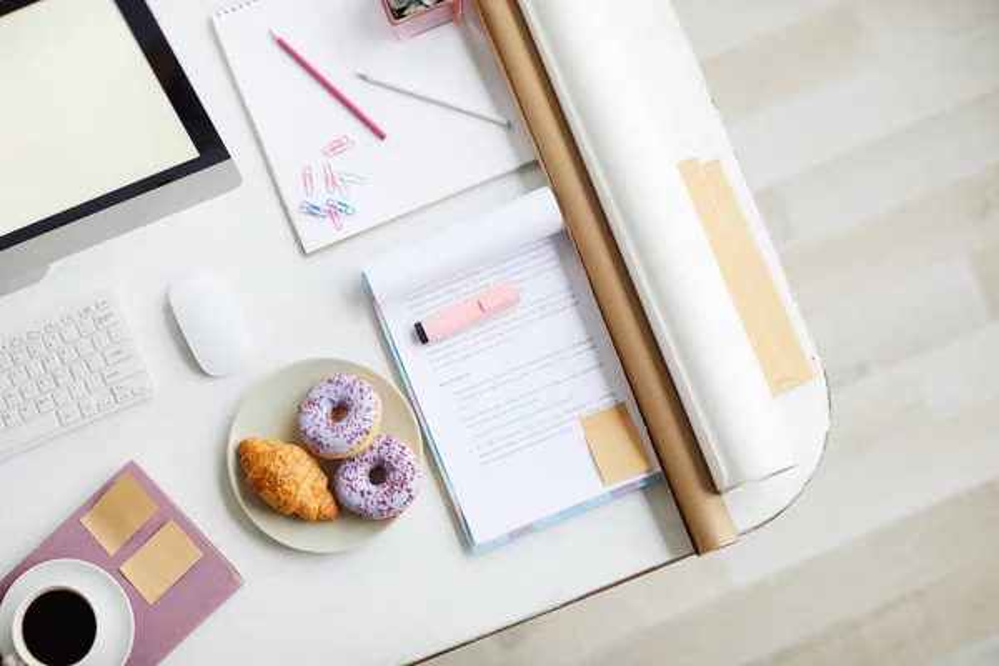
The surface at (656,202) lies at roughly 57 in from the camera.
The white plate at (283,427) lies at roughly 59 in from the camera.
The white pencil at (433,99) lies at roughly 60 in from the camera.
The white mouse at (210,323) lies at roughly 60 in from the camera.
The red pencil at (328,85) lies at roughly 61 in from the camera.
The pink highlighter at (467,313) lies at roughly 59 in from the camera.
